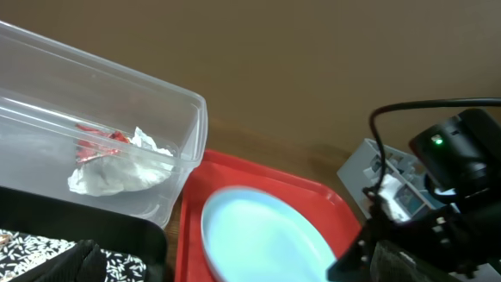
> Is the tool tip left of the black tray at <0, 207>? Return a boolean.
false
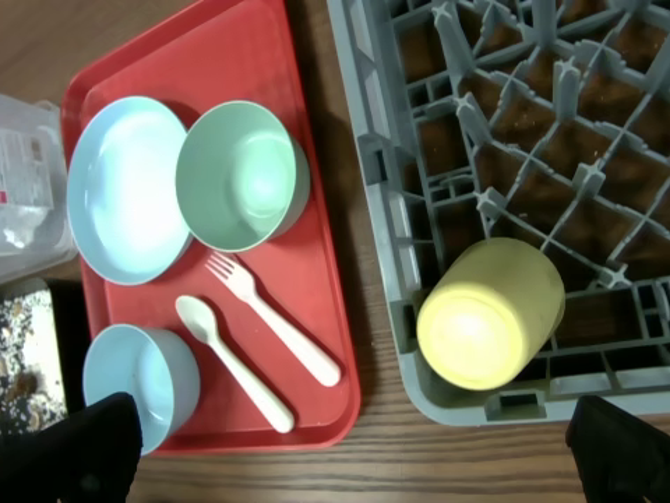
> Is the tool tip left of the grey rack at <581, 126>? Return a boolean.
true
